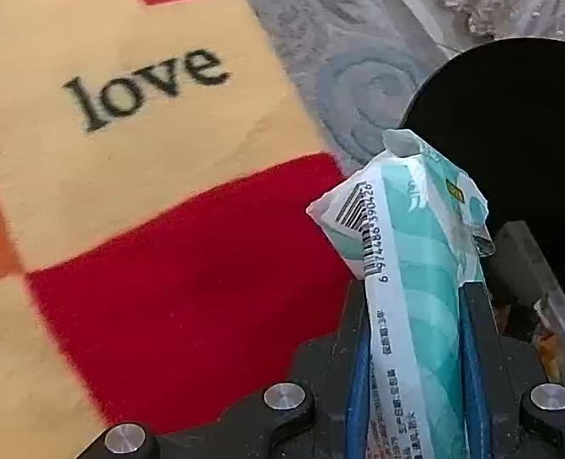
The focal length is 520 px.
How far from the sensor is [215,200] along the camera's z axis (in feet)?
0.525

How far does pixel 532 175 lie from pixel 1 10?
1.028 ft

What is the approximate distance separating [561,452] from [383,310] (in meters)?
0.043

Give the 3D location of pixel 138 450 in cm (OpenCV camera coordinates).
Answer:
(-2.4, 3.4, 7.5)

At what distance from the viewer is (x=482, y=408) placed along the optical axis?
76 millimetres

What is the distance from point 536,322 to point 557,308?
0.017 meters

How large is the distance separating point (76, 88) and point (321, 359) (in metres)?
0.133

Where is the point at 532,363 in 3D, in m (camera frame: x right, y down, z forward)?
(0.043, 0.025, 0.083)

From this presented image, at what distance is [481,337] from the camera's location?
0.299ft

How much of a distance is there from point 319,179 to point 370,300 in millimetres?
78

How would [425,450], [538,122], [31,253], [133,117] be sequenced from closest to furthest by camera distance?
[425,450], [31,253], [133,117], [538,122]

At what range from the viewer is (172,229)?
155 millimetres

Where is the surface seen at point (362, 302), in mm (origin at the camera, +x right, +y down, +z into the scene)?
(16, 15, 104)

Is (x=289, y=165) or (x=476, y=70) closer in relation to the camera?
(x=289, y=165)

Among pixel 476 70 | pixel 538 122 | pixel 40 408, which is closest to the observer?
pixel 40 408

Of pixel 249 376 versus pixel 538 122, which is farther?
pixel 538 122

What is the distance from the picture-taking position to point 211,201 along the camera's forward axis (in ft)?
0.524

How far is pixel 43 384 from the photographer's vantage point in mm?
129

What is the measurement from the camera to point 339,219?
11.0cm

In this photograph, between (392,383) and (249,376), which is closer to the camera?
(392,383)

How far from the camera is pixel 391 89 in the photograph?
0.805m

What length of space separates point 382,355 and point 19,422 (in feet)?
0.332

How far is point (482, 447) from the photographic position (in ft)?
0.233
